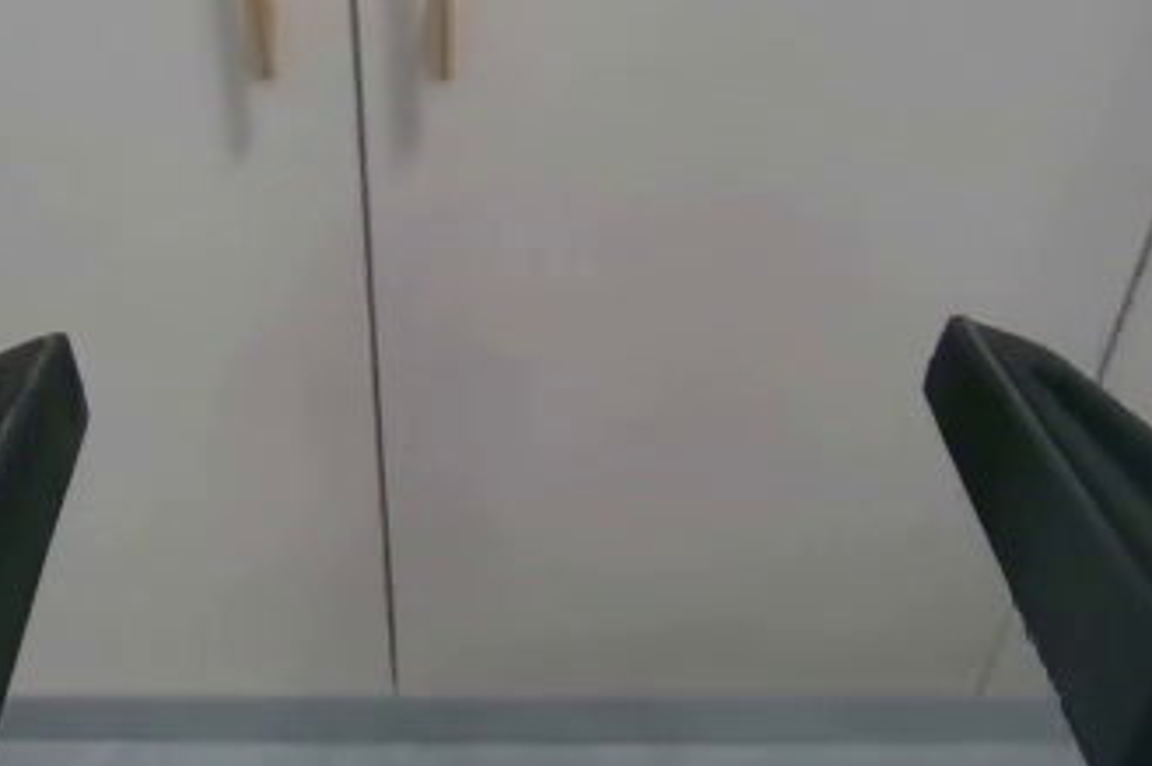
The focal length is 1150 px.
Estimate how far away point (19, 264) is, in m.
0.60
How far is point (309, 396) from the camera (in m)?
0.66
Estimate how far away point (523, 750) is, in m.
0.90
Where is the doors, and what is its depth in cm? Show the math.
Pixel: (716, 190)
Edge pixels: (379, 234), (1143, 234)
Apparent size = 1143 - 379 = 764 px
Physical size ~ 40.0 cm
Distance from the camera = focal length * physical size / apparent size = 1150 * 40.0 / 764 = 60.2 cm
